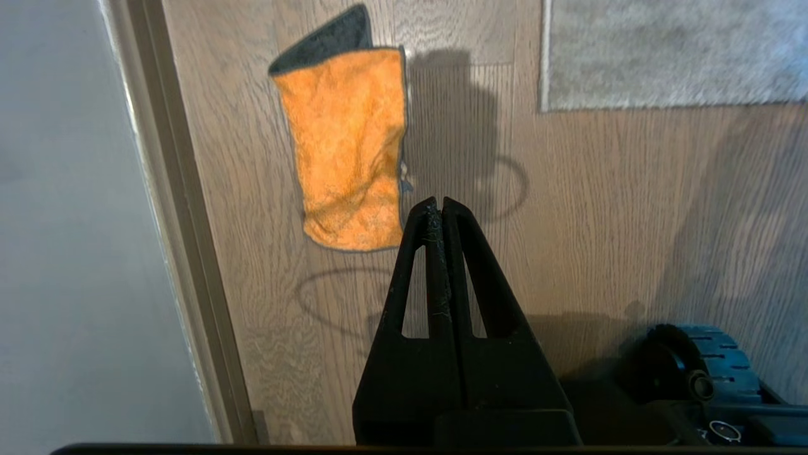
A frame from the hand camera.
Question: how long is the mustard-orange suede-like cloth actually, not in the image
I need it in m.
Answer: 0.223

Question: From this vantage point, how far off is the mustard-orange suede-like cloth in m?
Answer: 0.446

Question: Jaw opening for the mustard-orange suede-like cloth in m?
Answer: 0.118

